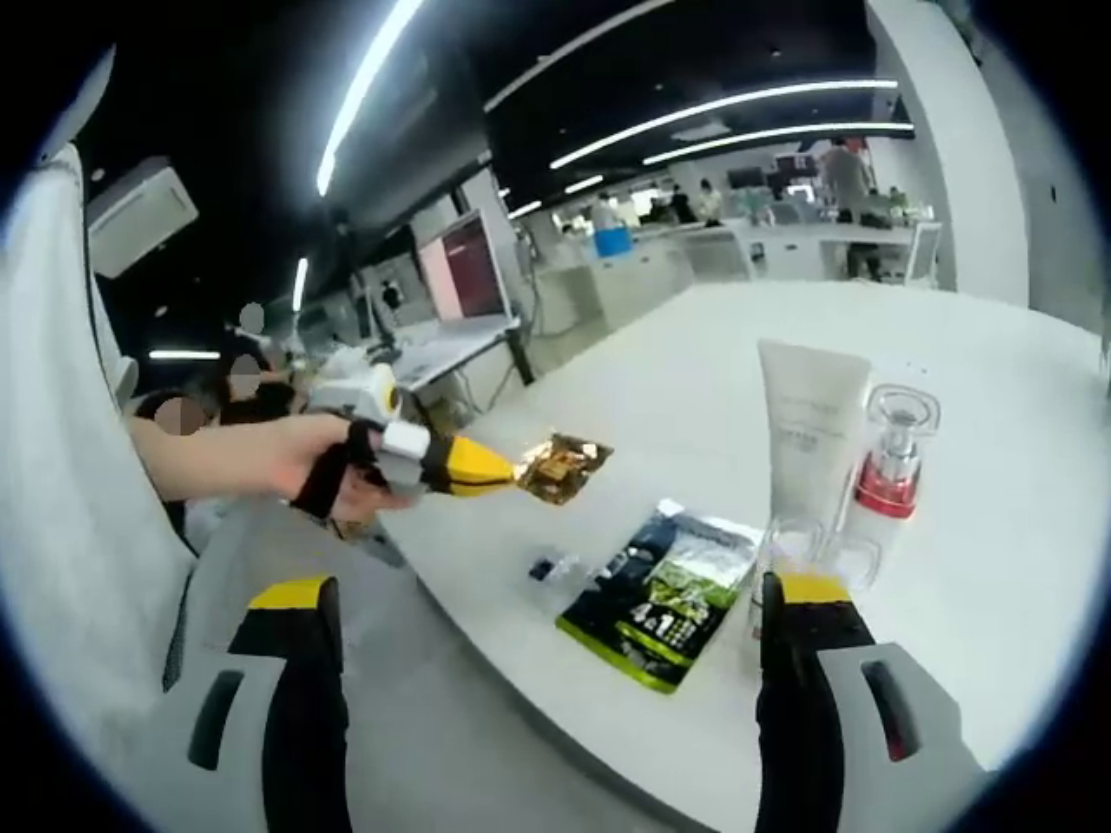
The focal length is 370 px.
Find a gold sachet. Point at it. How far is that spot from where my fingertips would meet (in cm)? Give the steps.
Where the fingertips would meet: at (580, 569), depth ≈ 12.8 cm
Gold sachet: at (552, 472), depth ≈ 26.7 cm
Forward = object depth - fingertip depth = 26.7 - 12.8 = 13.9 cm
Right of the fingertips ≈ -0.9 cm
Down from the fingertips ≈ -1.6 cm
Straight-line distance = √(forward² + right² + down²) = √(13.9² + (-0.9)² + (-1.6)²) = 14.0 cm
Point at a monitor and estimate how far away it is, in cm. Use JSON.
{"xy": [457, 261], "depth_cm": 74.4}
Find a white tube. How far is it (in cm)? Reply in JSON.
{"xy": [816, 389], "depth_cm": 13.3}
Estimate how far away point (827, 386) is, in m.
0.128
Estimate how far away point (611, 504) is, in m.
0.371
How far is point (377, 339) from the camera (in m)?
1.421
